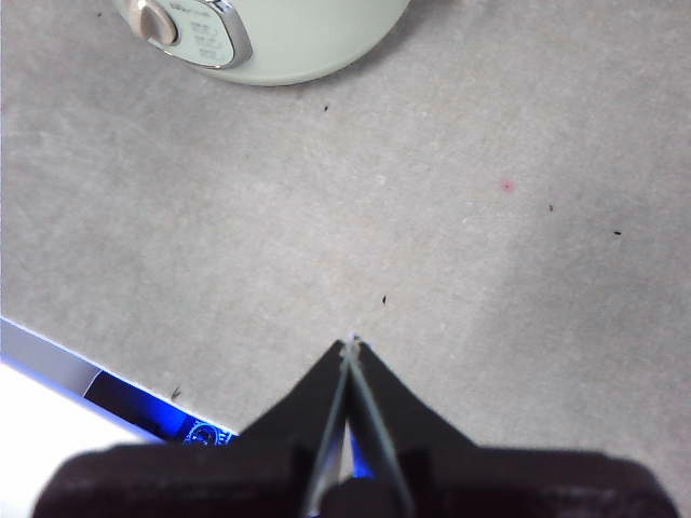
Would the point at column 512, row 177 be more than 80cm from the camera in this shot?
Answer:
nope
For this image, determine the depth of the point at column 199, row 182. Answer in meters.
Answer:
about 0.387m
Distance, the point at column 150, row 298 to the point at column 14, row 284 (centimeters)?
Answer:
about 10.3cm
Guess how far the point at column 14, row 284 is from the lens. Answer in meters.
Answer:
about 0.366m
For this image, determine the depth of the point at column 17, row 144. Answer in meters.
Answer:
about 0.393m
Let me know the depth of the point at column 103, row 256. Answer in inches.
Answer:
about 14.7in
